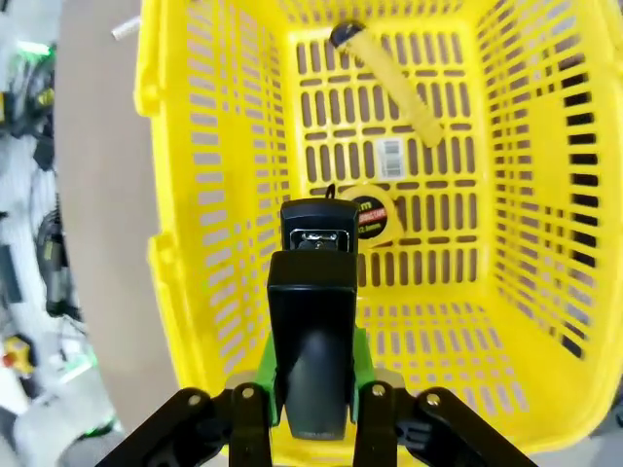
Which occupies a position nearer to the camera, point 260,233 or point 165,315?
point 165,315

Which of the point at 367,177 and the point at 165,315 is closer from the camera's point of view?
the point at 165,315

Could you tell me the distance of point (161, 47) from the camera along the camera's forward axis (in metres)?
0.156

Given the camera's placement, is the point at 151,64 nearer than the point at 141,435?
No

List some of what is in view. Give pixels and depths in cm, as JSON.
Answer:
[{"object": "yellow utility knife", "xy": [389, 84], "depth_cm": 29.5}, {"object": "stapler", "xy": [311, 321], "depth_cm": 10.8}, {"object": "small yellow tape measure", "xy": [375, 215], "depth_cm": 31.1}]

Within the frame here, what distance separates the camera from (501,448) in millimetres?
70

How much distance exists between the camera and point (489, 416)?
0.606 feet

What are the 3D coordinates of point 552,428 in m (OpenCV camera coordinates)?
(0.147, 0.114, 0.158)

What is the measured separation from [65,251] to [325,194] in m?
0.551

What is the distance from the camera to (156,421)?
8.5cm

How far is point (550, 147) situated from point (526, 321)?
0.138 m

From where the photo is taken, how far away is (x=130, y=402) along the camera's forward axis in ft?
1.499

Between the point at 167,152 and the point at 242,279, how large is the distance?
0.104 m

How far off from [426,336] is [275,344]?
202mm

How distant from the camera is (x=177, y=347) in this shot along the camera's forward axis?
180mm

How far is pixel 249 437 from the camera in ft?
0.261

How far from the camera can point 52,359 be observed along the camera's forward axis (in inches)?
26.39

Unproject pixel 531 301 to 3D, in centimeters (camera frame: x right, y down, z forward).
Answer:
(17.4, 4.7, 24.1)
